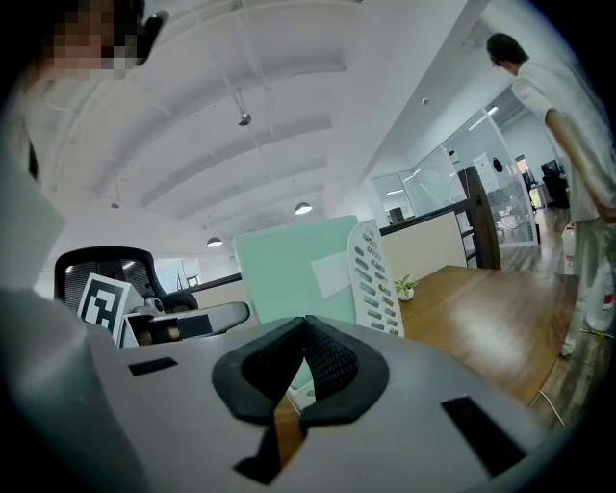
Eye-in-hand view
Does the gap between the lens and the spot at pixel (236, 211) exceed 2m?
yes
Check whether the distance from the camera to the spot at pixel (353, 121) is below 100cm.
no
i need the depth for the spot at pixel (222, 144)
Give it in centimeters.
about 246.6cm
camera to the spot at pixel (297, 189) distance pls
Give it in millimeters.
about 5081mm
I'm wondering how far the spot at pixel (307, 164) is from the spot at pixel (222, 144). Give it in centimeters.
about 241.2cm
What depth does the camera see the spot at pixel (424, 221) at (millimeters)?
about 645mm
